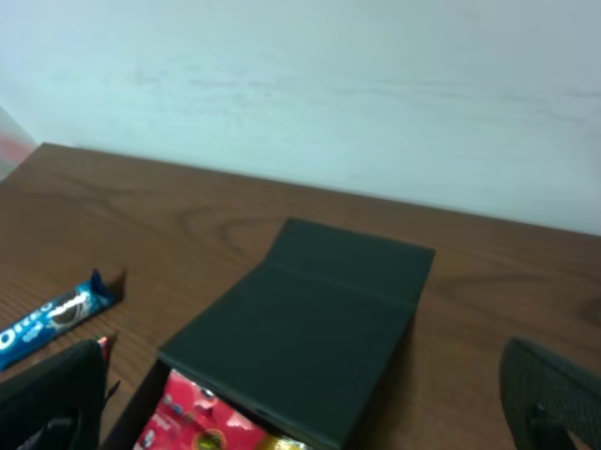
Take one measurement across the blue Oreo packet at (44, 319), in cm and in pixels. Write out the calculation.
Real span ≈ 4.2 cm
Edge pixels: (38, 309), (55, 337)
Span in the image = √((55 − 38)² + (337 − 309)²) = 33 px
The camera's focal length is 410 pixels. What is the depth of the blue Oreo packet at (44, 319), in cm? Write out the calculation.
Distance from the camera = focal length × real span ÷ span in the image = 410 × 4.2 ÷ 33 = 52.2 cm
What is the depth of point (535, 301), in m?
0.403
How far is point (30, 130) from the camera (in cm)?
99.4
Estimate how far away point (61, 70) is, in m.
0.724
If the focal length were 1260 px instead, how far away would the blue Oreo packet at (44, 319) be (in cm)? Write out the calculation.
Distance from the camera = focal length × real span ÷ span in the image = 1260 × 4.2 ÷ 33 = 160.4 cm
